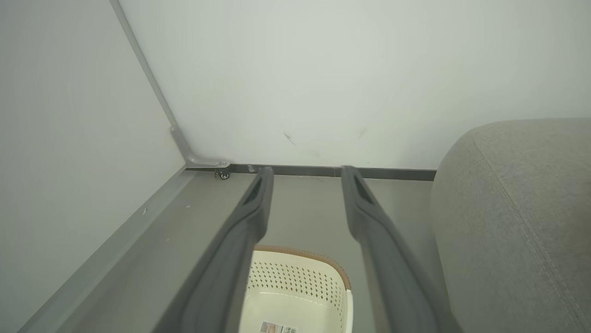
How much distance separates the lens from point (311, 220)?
0.788 meters

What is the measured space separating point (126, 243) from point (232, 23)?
2.713ft

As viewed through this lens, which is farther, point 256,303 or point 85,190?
point 85,190

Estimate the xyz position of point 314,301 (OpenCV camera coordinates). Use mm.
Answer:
(46, 290, 573)

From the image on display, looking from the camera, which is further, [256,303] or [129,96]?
[129,96]

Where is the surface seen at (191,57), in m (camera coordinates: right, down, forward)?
(-0.366, -0.449, 0.796)

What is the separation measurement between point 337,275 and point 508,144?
1.232ft

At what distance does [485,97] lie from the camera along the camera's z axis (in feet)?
2.000

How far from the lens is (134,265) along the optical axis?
0.763 meters

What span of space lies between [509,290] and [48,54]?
1.080m

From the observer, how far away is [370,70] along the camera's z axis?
65.5 centimetres

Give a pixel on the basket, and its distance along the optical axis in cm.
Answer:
[296,280], 58.5 cm

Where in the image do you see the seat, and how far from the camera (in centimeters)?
[508, 207], 29.9 centimeters

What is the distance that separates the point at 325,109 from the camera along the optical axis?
76.9cm

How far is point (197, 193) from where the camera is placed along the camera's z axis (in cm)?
100.3

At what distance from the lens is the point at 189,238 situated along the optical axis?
2.676 feet

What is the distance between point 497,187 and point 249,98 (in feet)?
2.464

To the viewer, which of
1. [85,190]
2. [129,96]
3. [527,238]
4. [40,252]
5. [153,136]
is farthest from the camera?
[153,136]

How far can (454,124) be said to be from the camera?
0.680m
